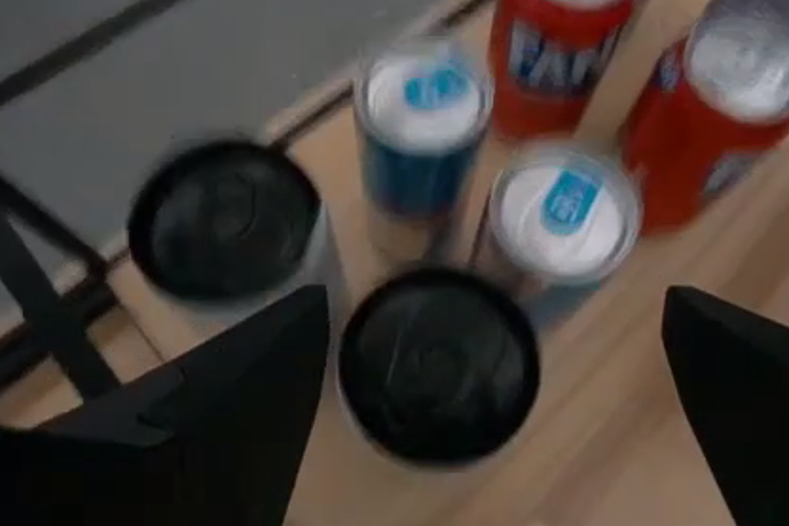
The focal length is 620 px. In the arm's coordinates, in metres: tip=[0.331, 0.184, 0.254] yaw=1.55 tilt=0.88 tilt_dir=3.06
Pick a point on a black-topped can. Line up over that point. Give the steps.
Black-topped can: at (433, 363)
Where the gripper would land: (474, 396)
Error right in the image ≈ -0.011 m
Error up in the image ≈ 0.009 m
Image right, in the arm's axes = (cos(yaw), sin(yaw)) = (cos(1.55), sin(1.55)) = (0.021, 1.000)
Image up, in the arm's axes = (-sin(yaw), cos(yaw)) = (-1.000, 0.021)
Move = error right × image right + error up × image up = -0.011 × (0.021, 1.000) + 0.009 × (-1.000, 0.021) = (-0.009, -0.011) m
Goal = tip + move = (0.331, 0.184) + (-0.009, -0.011) = (0.322, 0.173) m
Distance to move = √((-0.009)² + (-0.011)²) = 0.014 m
Lined up before the move (within 0.02 m)? 0.014 < 0.02, so yes
